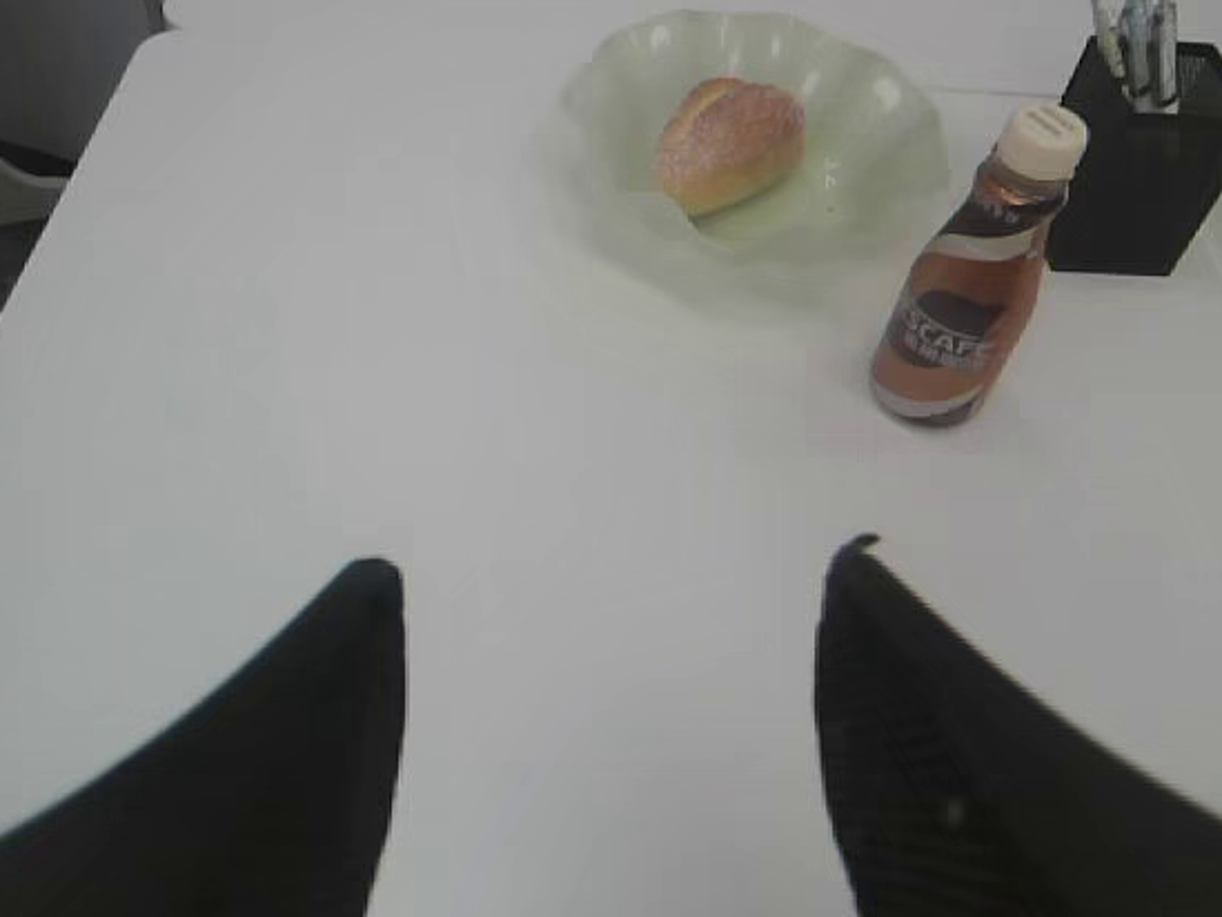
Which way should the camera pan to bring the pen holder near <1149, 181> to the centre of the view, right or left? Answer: right
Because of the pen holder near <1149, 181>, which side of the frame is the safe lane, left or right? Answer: left
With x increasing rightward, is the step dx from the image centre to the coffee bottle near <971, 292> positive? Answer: yes
